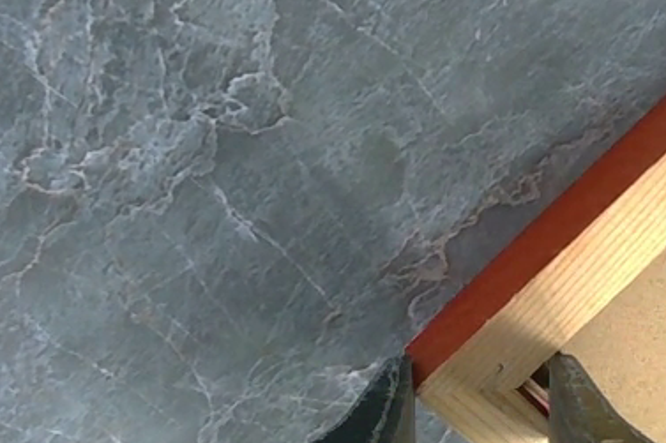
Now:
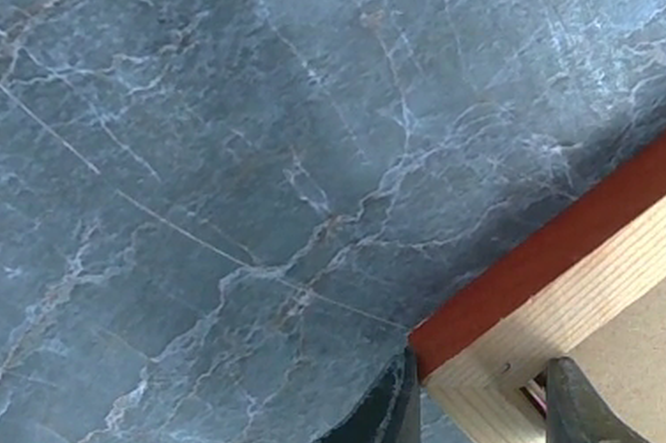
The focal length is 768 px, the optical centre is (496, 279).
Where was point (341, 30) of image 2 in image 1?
[118, 331]
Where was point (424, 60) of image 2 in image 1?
[201, 335]
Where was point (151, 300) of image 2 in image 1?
out of view
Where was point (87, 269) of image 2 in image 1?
out of view
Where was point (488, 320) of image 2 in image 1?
moved
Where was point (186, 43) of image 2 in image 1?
out of view
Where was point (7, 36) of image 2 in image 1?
out of view
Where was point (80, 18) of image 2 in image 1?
out of view
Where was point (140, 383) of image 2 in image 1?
out of view
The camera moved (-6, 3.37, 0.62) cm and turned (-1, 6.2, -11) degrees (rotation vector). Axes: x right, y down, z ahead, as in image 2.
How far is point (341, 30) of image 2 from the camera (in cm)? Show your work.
Same point in image 1: (118, 331)
Lens distortion: small
Corrected for the turn = (118, 331) rotated by (1, -6.2, 11) degrees = (7, 235)
Shift in x = 7 - 341 = -334 px
Pixels from centre = 7 - 496 = -489 px
Depth = (focal length * move right - pixels from centre * move ahead) / shift = (768 * (-6) - (-489) * 0.62) / (-334) = (-4608 - (-303.18)) / (-334) = -4304.82 / (-334) = 12.9 cm
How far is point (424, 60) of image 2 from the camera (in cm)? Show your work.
Same point in image 1: (201, 335)
Lens distortion: small
Corrected for the turn = (201, 335) rotated by (1, -6.2, 11) degrees = (97, 256)
Shift in x = 97 - 424 = -327 px
Pixels from centre = 97 - 496 = -399 px
Depth = (focal length * move right - pixels from centre * move ahead) / shift = (768 * (-6) - (-399) * 0.62) / (-327) = (-4608 - (-247.38)) / (-327) = -4360.62 / (-327) = 13.3 cm
